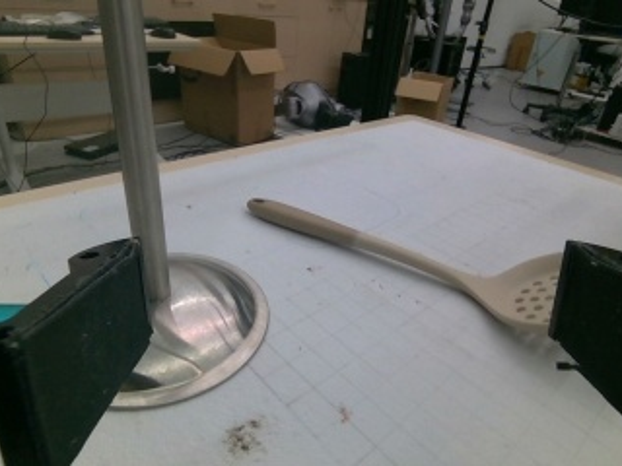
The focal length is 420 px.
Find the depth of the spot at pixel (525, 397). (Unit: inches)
10.0in

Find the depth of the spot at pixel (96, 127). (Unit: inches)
91.8in

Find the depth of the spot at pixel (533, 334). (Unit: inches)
11.9in

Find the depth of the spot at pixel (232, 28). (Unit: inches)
94.2in

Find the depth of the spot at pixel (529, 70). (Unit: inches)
170.8in

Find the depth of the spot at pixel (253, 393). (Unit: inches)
9.4in

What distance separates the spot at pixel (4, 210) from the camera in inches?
15.3in

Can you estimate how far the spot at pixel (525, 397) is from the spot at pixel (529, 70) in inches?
194.2in

